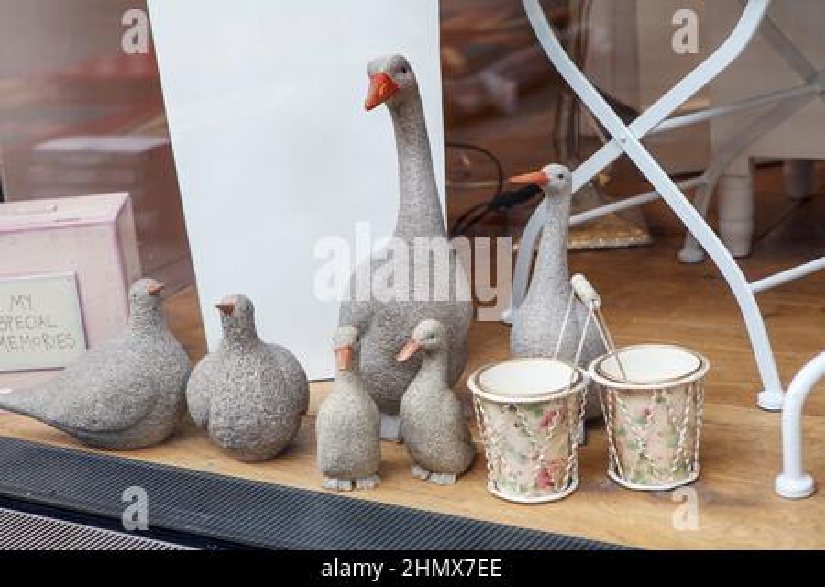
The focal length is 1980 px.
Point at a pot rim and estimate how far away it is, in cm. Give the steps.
Location: (648, 386)
Endpoints: (587, 373), (708, 367)
Span in the image = √((708 − 587)² + (373 − 367)²) = 121 px
Actual span ≈ 12.6 cm
Distance = focal length × actual span ÷ span in the image = 1980 × 12.6 ÷ 121 = 206.2 cm
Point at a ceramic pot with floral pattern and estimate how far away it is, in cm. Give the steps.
Location: (530, 426)
Endpoints: (527, 358), (534, 501)
Span in the image = √((534 − 527)² + (501 − 358)²) = 143 px
Actual span ≈ 14.7 cm
Distance = focal length × actual span ÷ span in the image = 1980 × 14.7 ÷ 143 = 203.5 cm
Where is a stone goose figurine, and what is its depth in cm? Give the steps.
Location: (409, 224)
Endpoints: (398, 437), (406, 59)
Span in the image = √((406 − 398)² + (437 − 59)²) = 378 px
Actual span ≈ 41.2 cm
Distance = focal length × actual span ÷ span in the image = 1980 × 41.2 ÷ 378 = 215.8 cm
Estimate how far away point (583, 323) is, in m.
2.140
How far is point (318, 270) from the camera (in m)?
2.354
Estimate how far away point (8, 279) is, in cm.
235.9
